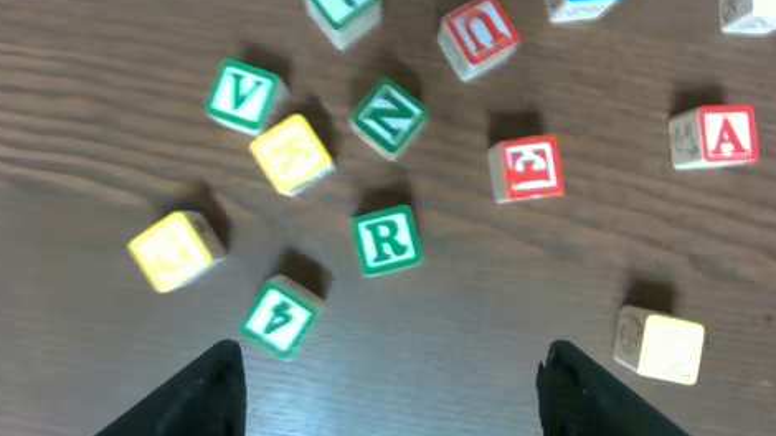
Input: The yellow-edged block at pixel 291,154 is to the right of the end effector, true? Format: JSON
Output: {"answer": false}
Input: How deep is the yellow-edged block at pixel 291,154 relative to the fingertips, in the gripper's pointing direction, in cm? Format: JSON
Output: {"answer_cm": 17.4}
